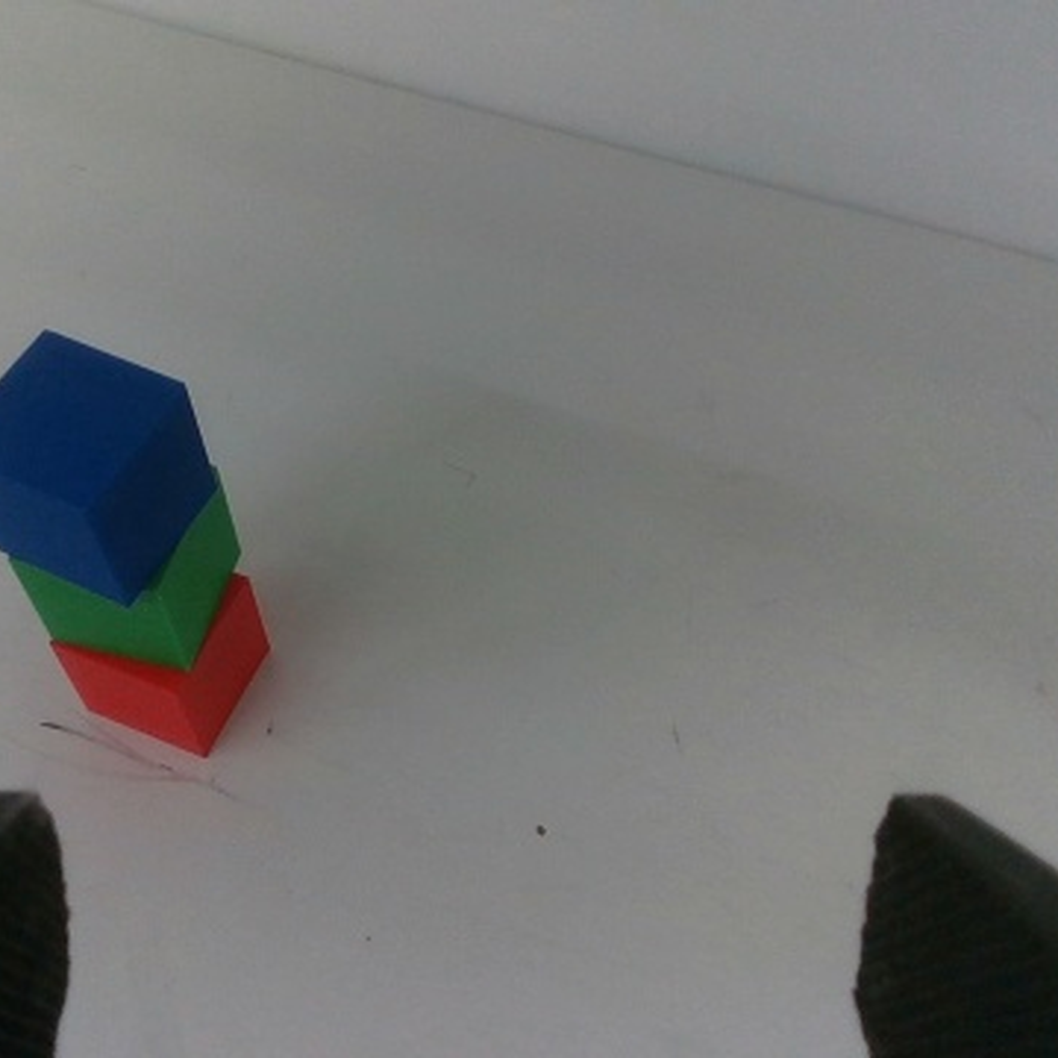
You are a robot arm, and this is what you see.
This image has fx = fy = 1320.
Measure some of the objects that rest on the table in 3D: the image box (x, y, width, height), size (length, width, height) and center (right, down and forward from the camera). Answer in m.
red cube: [53, 573, 217, 182]; [0.069, 0.040, 0.049]; [-0.122, 0.058, 0.455] m

